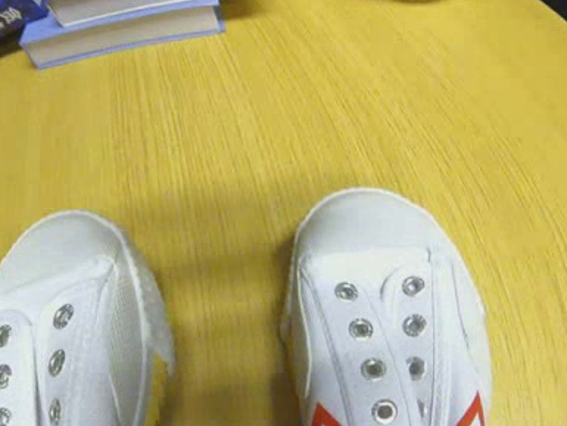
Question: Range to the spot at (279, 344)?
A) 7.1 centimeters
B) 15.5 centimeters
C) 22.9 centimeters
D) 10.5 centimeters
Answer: C)

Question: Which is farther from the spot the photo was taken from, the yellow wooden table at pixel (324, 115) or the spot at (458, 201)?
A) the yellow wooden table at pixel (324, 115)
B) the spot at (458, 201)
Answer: A)

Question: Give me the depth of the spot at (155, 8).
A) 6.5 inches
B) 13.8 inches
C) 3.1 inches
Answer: B)

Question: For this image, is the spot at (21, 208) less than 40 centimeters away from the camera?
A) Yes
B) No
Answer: A)

